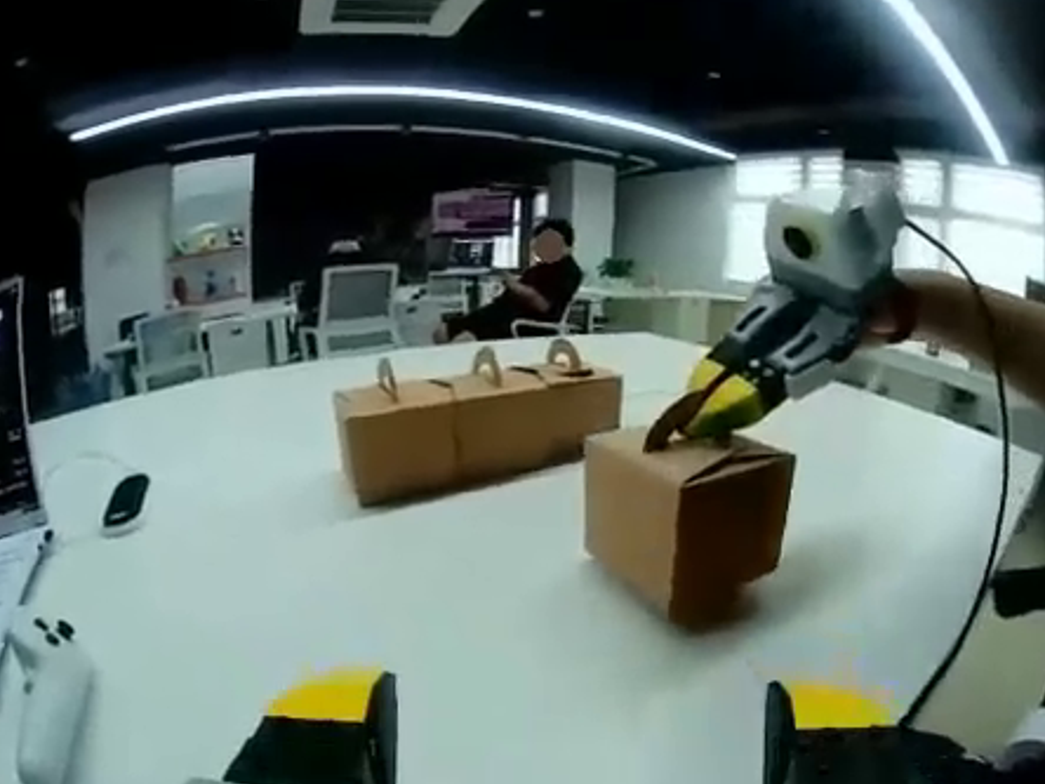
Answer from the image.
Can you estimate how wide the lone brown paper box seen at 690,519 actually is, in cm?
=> approx. 13 cm
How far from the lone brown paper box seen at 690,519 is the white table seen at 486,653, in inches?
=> approx. 5 in
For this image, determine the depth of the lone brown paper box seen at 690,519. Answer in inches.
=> approx. 10 in
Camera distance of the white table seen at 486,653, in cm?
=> approx. 25 cm
